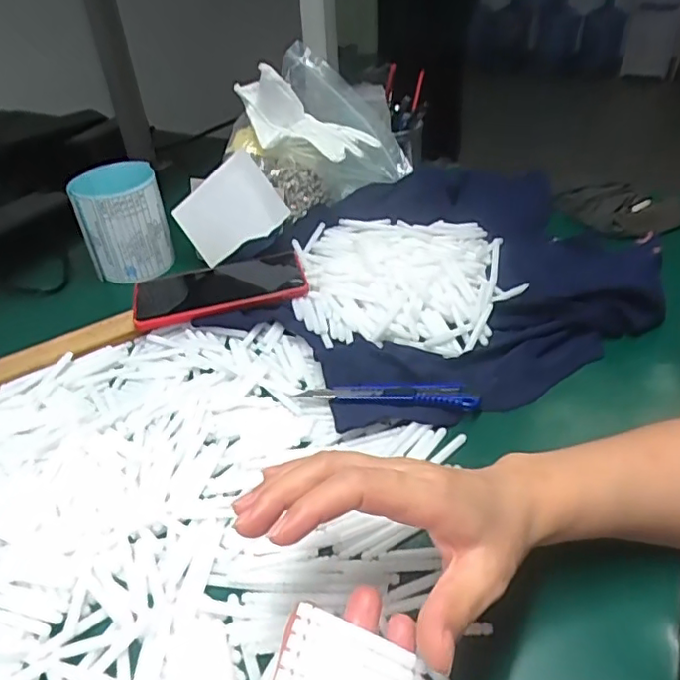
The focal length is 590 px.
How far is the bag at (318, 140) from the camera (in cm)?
67.2
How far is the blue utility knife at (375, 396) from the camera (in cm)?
46.0
